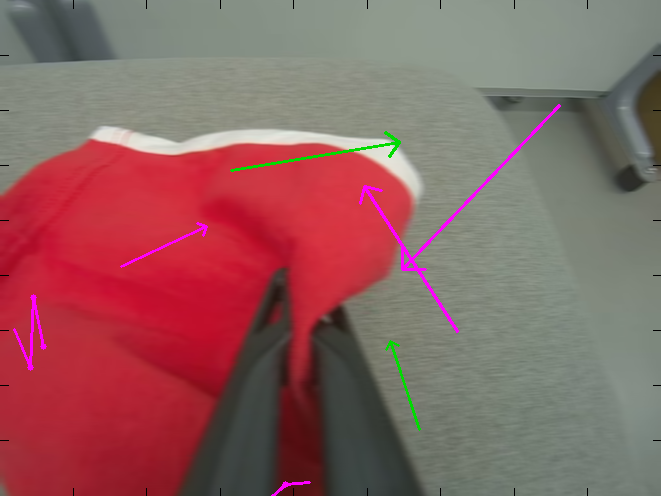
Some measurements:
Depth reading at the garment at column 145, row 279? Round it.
approx. 14 cm
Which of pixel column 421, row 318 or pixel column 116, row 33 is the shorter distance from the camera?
pixel column 421, row 318
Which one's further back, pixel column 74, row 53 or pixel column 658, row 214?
pixel column 658, row 214
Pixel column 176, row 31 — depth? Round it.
approx. 49 cm
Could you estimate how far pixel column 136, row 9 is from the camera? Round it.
approx. 45 cm
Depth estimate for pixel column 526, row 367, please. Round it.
approx. 18 cm
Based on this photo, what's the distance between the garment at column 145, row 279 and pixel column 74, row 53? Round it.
approx. 51 cm
